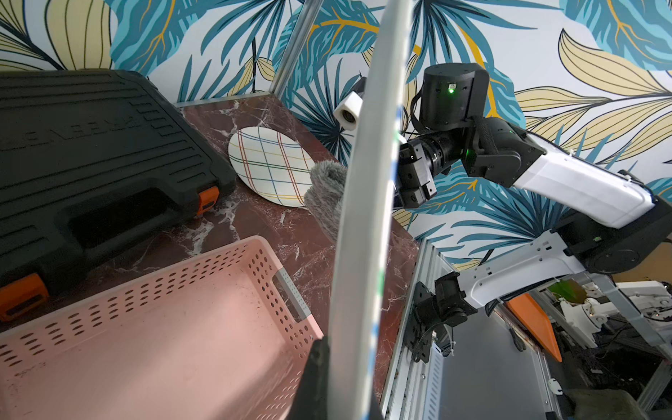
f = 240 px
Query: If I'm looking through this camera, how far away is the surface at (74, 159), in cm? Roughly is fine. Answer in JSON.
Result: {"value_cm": 31}
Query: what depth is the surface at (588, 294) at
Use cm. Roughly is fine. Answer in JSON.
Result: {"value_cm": 105}
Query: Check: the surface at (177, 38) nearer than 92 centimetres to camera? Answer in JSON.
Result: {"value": true}
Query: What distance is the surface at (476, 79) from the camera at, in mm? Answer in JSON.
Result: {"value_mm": 271}
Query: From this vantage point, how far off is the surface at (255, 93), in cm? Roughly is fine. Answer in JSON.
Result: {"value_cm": 81}
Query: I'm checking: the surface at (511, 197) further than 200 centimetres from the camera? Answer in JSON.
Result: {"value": false}
